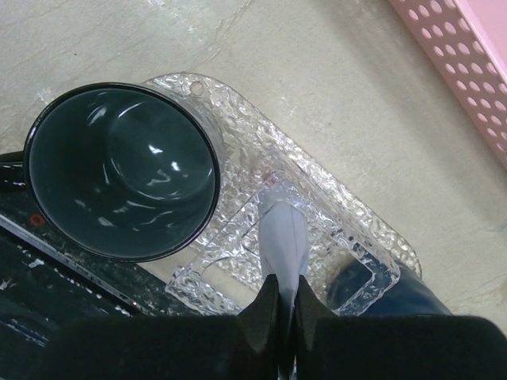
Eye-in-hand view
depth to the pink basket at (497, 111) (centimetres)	22.1
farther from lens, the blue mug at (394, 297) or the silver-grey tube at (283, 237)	blue mug
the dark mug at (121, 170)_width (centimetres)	8.8
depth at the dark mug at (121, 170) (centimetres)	23.9
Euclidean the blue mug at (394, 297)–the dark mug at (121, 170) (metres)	0.206
